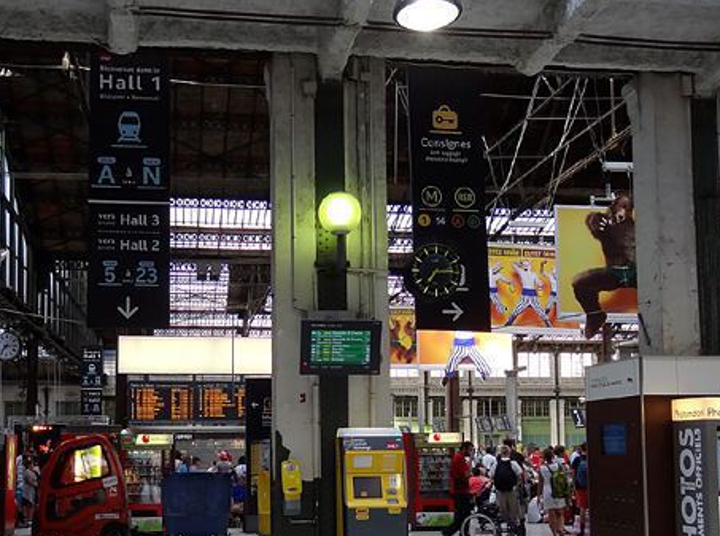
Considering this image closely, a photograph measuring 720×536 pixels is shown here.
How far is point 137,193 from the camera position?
39.0ft

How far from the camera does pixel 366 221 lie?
12022 mm

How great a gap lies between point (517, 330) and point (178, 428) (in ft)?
22.7

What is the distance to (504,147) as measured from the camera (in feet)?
71.8

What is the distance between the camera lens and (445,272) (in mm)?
12228

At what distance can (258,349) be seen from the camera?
21.2 metres

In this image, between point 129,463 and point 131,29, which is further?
point 129,463

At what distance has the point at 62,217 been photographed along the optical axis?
26021 mm

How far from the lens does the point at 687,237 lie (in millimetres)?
12567

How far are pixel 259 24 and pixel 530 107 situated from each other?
6.83 meters

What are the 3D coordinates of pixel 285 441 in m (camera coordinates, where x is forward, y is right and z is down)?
(11.51, -0.78, 1.81)

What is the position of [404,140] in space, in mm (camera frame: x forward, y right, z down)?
(21581, 870, -2473)

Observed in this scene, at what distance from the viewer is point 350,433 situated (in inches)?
440

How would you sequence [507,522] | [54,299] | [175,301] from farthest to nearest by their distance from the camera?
1. [175,301]
2. [54,299]
3. [507,522]

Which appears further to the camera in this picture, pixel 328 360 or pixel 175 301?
pixel 175 301

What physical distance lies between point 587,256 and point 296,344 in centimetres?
690

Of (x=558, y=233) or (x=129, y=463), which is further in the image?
(x=129, y=463)

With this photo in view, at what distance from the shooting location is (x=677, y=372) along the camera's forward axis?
39.0 feet

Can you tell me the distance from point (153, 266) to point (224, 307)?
26661 millimetres

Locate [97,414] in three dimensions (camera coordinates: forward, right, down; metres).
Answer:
(25.52, -6.02, 3.37)

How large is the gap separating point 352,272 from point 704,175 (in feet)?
14.1

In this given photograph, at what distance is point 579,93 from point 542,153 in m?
3.62

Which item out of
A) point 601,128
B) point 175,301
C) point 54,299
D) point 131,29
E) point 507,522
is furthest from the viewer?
point 175,301
